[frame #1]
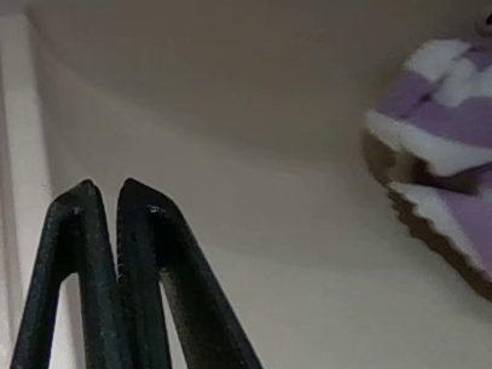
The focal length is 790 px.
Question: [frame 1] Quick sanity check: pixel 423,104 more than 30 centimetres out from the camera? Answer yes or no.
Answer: yes

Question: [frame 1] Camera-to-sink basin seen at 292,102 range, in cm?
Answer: 48.3 centimetres

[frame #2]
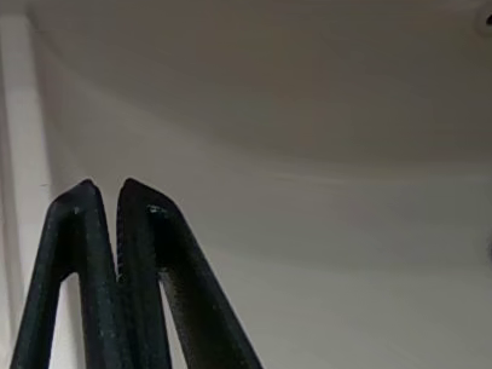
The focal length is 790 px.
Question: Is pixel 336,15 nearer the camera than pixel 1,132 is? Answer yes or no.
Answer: no

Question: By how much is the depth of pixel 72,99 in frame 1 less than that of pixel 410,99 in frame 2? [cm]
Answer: 8.5 centimetres

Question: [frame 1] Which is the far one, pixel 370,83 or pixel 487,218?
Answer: pixel 370,83

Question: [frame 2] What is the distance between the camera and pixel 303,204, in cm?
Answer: 48.3 centimetres

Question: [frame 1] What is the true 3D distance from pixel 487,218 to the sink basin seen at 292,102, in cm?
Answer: 12.5 centimetres

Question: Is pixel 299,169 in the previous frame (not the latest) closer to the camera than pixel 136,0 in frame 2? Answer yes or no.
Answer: no

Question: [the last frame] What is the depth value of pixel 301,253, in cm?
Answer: 45.6 centimetres

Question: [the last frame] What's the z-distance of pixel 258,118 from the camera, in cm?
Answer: 48.0 centimetres

